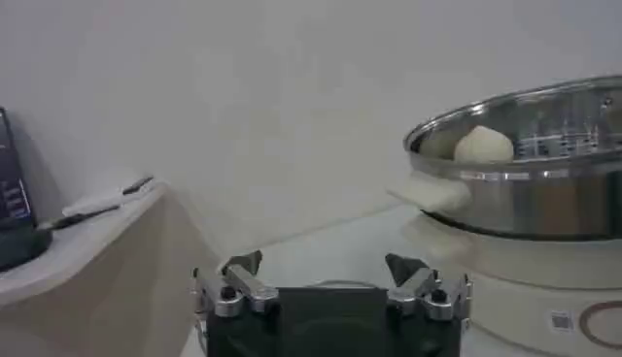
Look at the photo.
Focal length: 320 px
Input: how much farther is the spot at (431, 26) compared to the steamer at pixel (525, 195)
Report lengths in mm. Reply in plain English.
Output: Relative to the steamer at pixel (525, 195), the spot at (431, 26) is further back by 362 mm.
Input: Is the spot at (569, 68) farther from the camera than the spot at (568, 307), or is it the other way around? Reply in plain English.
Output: Of the spot at (569, 68) and the spot at (568, 307), the more remote from the camera is the spot at (569, 68).
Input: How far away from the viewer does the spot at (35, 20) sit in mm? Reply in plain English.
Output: The distance between the camera and the spot at (35, 20) comes out to 607 mm.
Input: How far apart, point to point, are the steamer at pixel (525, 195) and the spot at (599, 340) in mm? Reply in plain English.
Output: The vector from the steamer at pixel (525, 195) to the spot at (599, 340) has a length of 157 mm.
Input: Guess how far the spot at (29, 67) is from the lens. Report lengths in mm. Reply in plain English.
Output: As far as I can tell, the spot at (29, 67) is 631 mm from the camera.
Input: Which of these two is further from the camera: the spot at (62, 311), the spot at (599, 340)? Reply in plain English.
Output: As for the spot at (62, 311) and the spot at (599, 340), the farther away is the spot at (62, 311).
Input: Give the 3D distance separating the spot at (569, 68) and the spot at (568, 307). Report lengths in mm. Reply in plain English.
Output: The spot at (568, 307) lies at a distance from the spot at (569, 68) of about 580 mm.
